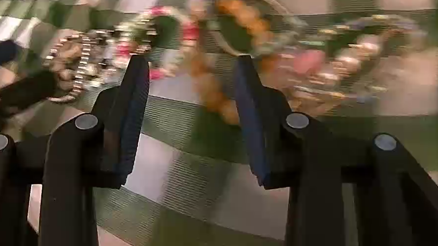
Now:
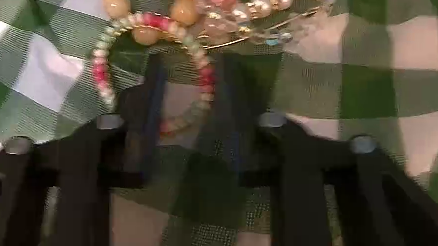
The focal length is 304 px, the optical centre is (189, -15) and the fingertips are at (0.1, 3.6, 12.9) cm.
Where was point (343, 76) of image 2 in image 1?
out of view
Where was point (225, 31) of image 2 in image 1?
[317, 101]
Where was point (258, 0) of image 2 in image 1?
[345, 54]
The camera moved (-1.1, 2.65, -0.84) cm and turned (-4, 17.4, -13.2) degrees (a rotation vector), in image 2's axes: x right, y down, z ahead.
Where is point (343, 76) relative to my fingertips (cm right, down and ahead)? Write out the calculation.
In image 1: out of view, so can't triangulate
Estimated depth ≈ 12.0 cm
Right of the camera ≈ 6.9 cm
Down from the camera ≈ 4.1 cm
Offset = (right, down, depth) − fingertips = (6.9, 4.1, 12.0) − (0.1, 3.6, 12.9) = (6.8, 0.5, -0.9) cm
If I closed now, would that point be between the fingertips? no
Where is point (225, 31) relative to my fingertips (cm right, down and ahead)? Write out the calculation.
In image 1: (317, 101)
Lens distortion: too large to triangulate
Estimated depth ≈ 13.9 cm
Right of the camera = (x − centre x) × depth / focal length = (225 − 189) × 13.9 / 304 = 1.6 cm
Down from the camera = (y − centre y) × depth / focal length = (31 − (-15)) × 13.9 / 304 = 2.1 cm
Offset = (right, down, depth) − fingertips = (1.6, 2.1, 13.9) − (0.1, 3.6, 12.9) = (1.5, -1.5, 1.0) cm
If I closed now, would that point be between the fingertips? maybe
